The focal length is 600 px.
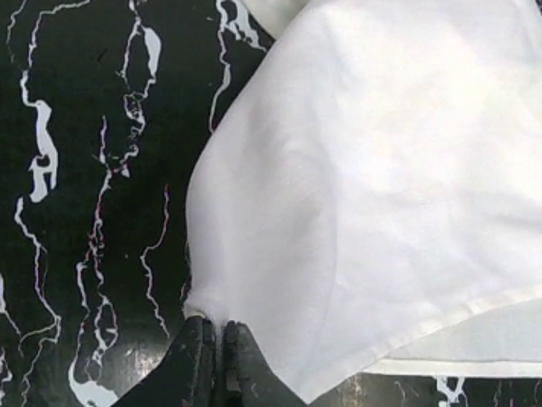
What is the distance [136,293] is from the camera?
1.005ft

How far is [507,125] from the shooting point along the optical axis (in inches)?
15.06

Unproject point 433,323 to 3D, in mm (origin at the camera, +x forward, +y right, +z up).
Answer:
(350, 95, -71)

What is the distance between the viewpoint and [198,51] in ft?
1.12

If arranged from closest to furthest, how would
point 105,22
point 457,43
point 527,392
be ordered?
point 105,22 → point 457,43 → point 527,392

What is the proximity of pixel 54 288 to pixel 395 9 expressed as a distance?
0.24 m

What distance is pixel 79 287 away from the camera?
0.29 metres

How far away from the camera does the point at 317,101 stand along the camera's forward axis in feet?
1.06

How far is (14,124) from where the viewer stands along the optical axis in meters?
0.30

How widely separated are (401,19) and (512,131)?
0.334 ft

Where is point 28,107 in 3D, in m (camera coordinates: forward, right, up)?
(0.300, -0.124, 0.049)

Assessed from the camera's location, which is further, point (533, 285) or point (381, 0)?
point (533, 285)

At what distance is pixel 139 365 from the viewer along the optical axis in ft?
0.99

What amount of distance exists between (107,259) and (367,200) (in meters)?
0.15

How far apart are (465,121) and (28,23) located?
0.26m

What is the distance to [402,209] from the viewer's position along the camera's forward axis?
1.145 feet

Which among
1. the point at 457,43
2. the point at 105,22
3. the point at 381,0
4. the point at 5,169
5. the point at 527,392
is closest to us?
the point at 5,169

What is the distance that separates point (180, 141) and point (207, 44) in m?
0.06

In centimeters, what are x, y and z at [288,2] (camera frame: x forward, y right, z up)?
(35.5, 0.9, 11.5)

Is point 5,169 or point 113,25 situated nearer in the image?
point 5,169

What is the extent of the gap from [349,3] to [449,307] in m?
0.18

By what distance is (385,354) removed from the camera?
13.89 inches

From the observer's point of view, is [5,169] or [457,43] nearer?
[5,169]
